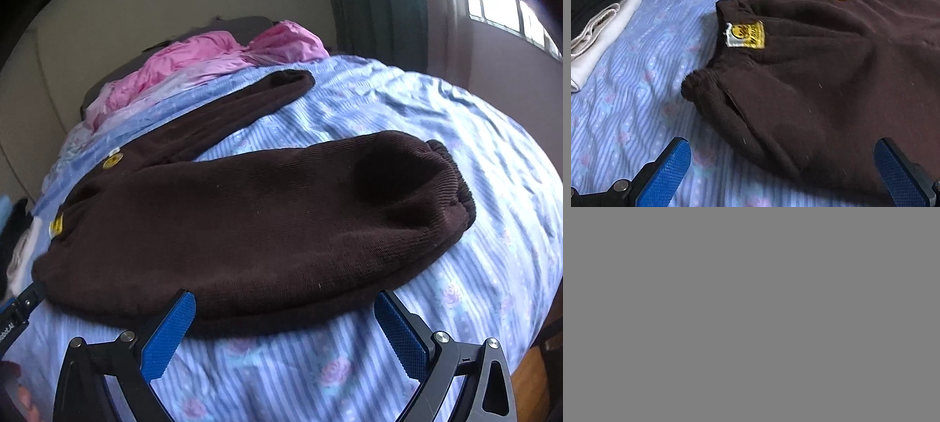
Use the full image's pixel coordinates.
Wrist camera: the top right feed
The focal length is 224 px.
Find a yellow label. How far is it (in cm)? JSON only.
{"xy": [746, 34], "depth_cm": 22.9}
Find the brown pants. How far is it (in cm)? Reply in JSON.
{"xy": [857, 62], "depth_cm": 20.1}
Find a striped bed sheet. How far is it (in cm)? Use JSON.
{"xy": [622, 120], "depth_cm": 19.7}
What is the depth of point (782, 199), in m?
0.15
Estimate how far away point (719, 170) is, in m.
0.17
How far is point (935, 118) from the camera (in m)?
0.17
